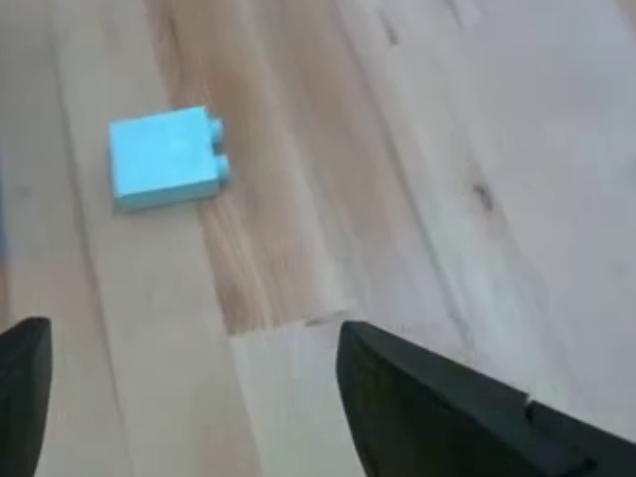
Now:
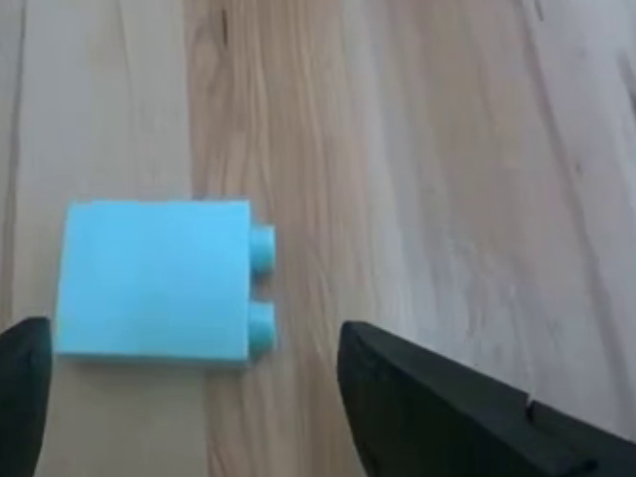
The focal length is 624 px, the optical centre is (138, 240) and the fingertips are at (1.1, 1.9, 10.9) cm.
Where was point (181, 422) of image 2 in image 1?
[187, 234]
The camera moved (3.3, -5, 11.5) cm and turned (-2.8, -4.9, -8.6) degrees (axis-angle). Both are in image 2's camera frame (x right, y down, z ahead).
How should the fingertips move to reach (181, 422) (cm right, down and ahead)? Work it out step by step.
In image 1: (187, 234)
Lens distortion: small
Corrected for the turn = (187, 234) rotated by (2.8, 4.9, 8.6) degrees = (244, 215)
Shift in y = 215 - 422 = -207 px
Pixels from centre = 215 - 240 = -25 px
Depth = (focal length * move down - pixels from centre * move ahead) / shift = (624 * (-5) - (-25) * 11.5) / (-207) = (-3120 - (-287.5)) / (-207) = -2832.5 / (-207) = 13.7 cm
Right of the camera = (x - centre x) * depth / focal length = (181 - 138) * 13.7 / 624 = 0.9 cm
Down from the camera = (y - centre y) * depth / focal length = (422 - 240) * 13.7 / 624 = 4.0 cm
Offset = (right, down, depth) - fingertips = (0.9, 4.0, 13.7) - (1.1, 1.9, 10.9) = (-0.2, 2.1, 2.8) cm
Is that point where the fingertips would close? no
